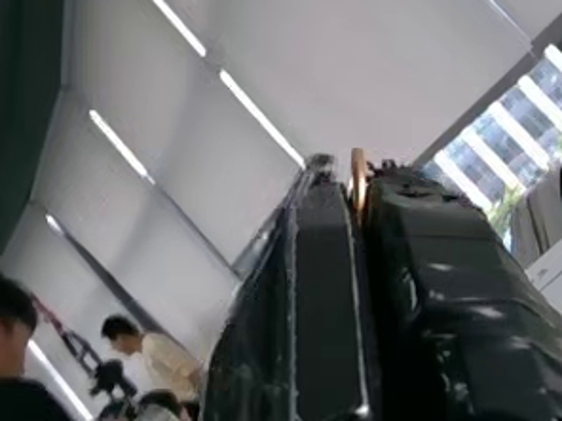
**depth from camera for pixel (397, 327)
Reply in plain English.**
From the viewpoint of this photo, pixel (397, 327) is 6.8cm away.

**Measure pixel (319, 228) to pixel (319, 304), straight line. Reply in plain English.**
The actual distance between pixel (319, 228) and pixel (319, 304) is close to 1.2cm.

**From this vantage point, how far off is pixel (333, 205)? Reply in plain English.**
In camera coordinates, pixel (333, 205) has a depth of 8.2cm.

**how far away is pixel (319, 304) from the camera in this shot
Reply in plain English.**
Judging by eye, pixel (319, 304) is 6.6cm from the camera.

